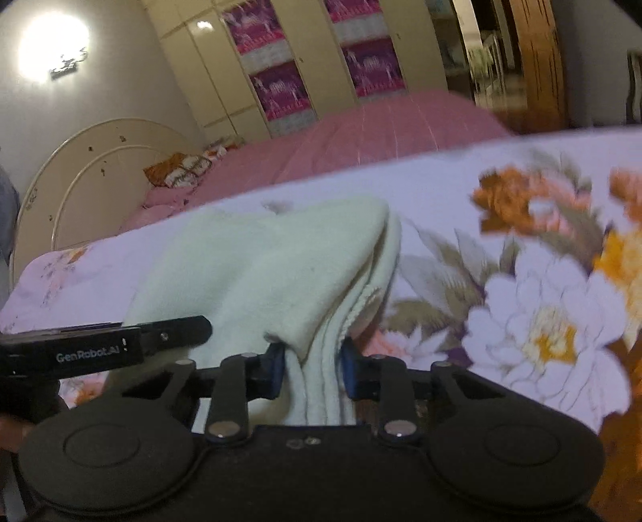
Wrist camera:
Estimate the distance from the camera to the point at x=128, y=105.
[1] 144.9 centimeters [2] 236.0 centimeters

[1] 144.9 centimeters

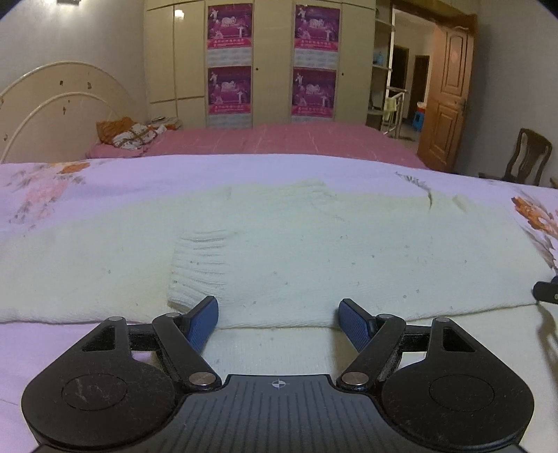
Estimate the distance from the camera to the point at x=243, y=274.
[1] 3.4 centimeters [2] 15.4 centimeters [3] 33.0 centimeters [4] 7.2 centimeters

[2] 15.4 centimeters

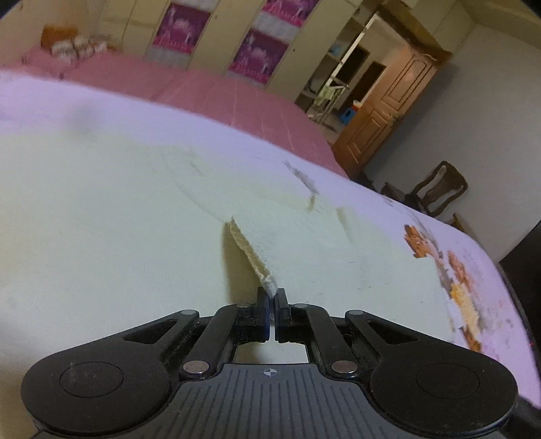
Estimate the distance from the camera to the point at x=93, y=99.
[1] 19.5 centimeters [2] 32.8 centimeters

[1] 19.5 centimeters

